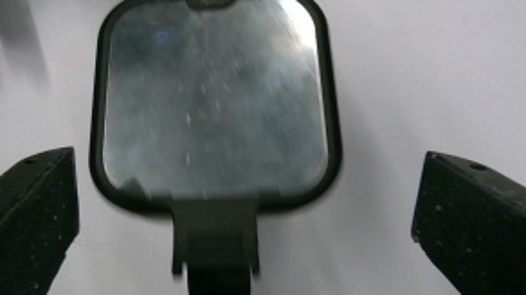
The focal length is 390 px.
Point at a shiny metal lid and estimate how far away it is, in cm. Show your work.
Location: (213, 101)
Edges: (90, 150), (340, 140)
Apparent span = sqrt((340 - 90)^2 + (150 - 140)^2) = 250 px
Real span ≈ 7.7 cm
Depth = focal length * real span / apparent span = 390 * 7.7 / 250 = 12.0 cm
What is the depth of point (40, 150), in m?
0.207
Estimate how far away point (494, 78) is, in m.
0.209
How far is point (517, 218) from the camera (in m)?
0.067
